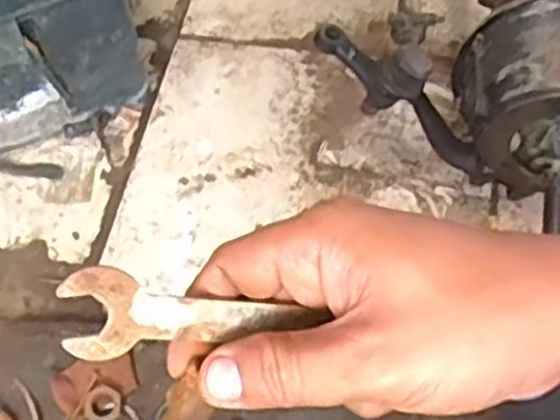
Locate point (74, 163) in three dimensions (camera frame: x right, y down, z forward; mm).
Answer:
(-236, -53, 916)

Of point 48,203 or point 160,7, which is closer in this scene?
point 48,203

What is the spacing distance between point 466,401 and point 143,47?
2.693 ft

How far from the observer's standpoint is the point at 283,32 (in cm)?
101.2

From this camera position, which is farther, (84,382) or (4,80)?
(4,80)

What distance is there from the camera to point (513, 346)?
0.820 feet

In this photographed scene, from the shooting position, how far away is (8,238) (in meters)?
0.866

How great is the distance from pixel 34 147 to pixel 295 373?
2.422ft

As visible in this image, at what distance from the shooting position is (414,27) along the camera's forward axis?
75.2 centimetres

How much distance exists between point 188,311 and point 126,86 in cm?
69.4

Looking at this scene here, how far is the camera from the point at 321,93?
3.132 ft

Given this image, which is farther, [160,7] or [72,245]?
[160,7]

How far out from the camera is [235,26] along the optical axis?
1.016 m

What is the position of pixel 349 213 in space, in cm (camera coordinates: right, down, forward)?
(2.2, 0.1, 26.9)

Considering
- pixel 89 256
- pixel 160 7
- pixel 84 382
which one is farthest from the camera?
pixel 160 7

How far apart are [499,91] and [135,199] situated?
40.0 centimetres

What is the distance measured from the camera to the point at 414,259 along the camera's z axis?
0.842 feet

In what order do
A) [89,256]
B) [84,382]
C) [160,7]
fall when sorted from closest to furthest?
1. [84,382]
2. [89,256]
3. [160,7]

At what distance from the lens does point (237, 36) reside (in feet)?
3.297

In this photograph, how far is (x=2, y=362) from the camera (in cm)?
76.2

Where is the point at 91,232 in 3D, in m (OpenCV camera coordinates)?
(-0.205, 0.024, 0.872)

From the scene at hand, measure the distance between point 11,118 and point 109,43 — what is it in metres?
0.148

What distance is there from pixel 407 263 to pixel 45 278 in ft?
2.128
